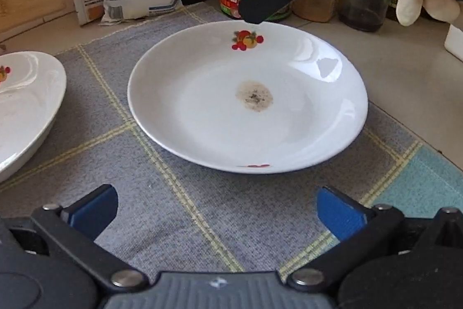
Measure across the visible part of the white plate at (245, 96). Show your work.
Physical size ≈ 17.0 cm
Opposite edges: (127, 89), (367, 106)
Apparent size = √((367 − 127)² + (106 − 89)²) = 241 px
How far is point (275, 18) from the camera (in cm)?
36.1
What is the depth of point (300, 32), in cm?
27.5
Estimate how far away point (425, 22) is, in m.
0.407
